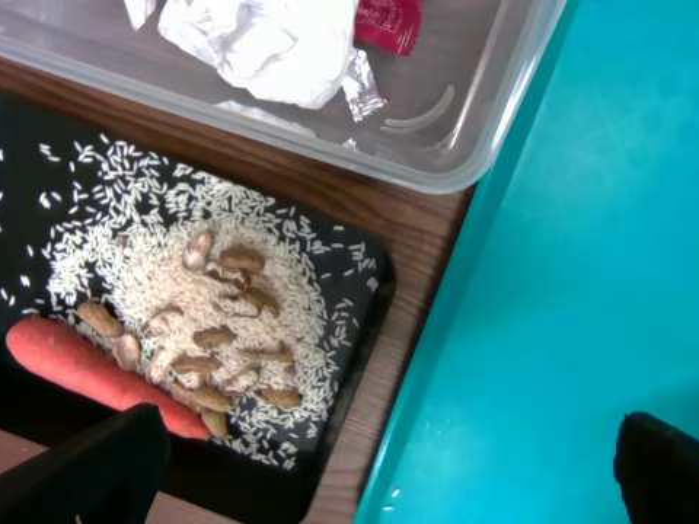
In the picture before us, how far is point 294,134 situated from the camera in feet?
0.818

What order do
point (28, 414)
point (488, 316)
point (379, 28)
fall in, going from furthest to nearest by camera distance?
point (28, 414) > point (488, 316) > point (379, 28)

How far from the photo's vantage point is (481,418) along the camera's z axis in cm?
27.9

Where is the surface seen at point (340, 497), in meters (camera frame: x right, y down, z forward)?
(-0.006, 0.155, 0.312)

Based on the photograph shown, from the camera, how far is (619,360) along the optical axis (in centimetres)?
25.6

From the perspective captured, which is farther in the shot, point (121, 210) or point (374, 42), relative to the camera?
point (121, 210)

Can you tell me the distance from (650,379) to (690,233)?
0.086 metres

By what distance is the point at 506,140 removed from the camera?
0.239 metres

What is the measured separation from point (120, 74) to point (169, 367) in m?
0.168

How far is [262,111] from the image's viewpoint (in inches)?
10.02

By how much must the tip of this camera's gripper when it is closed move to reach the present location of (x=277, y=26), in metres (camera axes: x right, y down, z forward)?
(-0.038, -0.132, 0.106)

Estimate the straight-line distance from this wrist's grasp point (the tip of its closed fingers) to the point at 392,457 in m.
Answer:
0.219

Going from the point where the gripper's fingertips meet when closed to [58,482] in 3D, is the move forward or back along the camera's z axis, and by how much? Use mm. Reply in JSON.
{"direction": "back", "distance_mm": 25}

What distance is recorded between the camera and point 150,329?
0.295 meters

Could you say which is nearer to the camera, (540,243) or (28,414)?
(540,243)

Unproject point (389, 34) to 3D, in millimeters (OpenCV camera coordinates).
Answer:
(19, -104, 214)

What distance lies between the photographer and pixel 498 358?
0.269 meters

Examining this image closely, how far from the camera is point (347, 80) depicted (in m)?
0.235

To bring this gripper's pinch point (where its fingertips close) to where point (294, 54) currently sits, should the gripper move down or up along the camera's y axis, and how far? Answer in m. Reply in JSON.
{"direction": "up", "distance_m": 0.125}

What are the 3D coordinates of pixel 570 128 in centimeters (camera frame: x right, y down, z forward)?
(11.5, -6.9, 23.5)

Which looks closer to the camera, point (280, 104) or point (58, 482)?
point (58, 482)

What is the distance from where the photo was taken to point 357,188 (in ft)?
0.866

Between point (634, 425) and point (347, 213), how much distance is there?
200mm

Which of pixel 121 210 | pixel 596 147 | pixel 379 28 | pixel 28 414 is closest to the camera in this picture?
pixel 379 28

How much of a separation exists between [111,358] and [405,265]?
0.629 feet

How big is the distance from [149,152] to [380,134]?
0.133 meters

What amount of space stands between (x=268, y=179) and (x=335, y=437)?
162 millimetres
